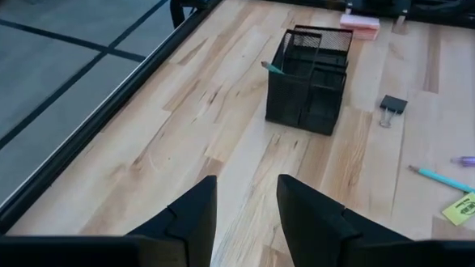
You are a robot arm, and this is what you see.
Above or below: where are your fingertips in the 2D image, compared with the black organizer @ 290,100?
Below.
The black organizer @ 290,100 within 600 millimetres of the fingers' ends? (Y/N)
Y.
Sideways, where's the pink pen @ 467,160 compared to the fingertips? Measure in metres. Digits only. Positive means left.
-0.315
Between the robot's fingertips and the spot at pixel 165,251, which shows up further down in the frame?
The spot at pixel 165,251.
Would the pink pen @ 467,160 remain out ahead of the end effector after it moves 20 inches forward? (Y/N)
N.
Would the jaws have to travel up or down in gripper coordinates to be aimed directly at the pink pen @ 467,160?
down
